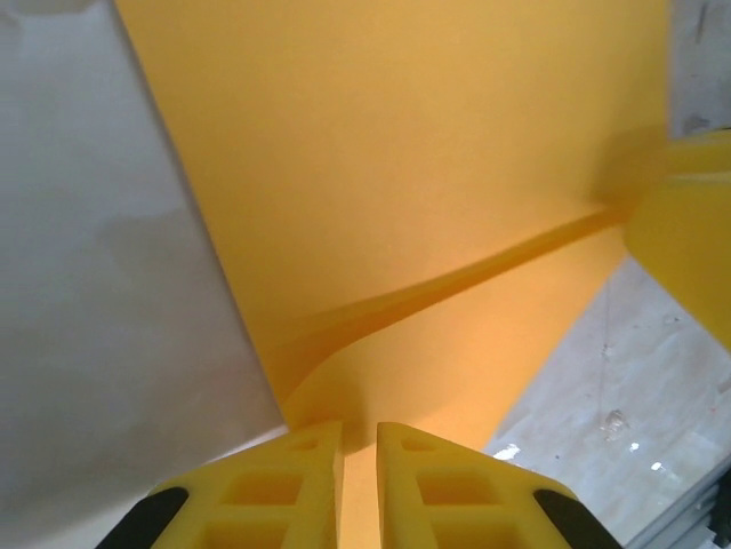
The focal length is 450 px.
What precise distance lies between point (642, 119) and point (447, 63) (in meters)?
0.07

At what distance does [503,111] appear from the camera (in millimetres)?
99

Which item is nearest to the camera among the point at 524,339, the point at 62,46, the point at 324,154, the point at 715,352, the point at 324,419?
the point at 62,46

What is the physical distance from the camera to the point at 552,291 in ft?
0.43

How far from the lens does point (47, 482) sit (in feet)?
0.26

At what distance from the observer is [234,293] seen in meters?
0.09

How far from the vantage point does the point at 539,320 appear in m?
0.13

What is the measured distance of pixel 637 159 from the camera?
128 mm

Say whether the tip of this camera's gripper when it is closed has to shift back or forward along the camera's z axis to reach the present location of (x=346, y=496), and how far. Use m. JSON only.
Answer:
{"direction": "forward", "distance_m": 0.023}

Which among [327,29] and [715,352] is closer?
[327,29]

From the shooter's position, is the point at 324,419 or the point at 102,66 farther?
the point at 324,419

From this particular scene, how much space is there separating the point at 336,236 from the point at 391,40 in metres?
0.04

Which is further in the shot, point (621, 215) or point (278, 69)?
point (621, 215)

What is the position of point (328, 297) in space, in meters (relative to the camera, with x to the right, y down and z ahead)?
(-0.006, 0.004, 0.094)

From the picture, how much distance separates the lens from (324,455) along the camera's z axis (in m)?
0.07

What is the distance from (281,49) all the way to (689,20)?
0.12 metres

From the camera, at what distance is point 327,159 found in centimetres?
8.3

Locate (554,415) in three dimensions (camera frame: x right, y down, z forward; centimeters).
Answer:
(6.9, 4.8, 15.6)

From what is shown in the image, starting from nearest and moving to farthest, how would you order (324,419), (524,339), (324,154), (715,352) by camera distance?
(324,154)
(324,419)
(524,339)
(715,352)

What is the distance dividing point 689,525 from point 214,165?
358mm

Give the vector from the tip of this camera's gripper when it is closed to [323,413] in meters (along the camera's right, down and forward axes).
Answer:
(-0.009, -0.003, 0.010)

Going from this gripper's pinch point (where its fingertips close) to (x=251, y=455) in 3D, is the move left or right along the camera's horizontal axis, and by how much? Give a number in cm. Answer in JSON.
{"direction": "left", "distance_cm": 1.8}

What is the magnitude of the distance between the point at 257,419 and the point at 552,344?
3.69 inches

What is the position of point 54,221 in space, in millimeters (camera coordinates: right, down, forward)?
(-46, -9, 67)

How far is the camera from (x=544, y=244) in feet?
0.40

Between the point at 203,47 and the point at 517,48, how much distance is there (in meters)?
0.07

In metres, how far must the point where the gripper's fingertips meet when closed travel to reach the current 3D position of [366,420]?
0.02
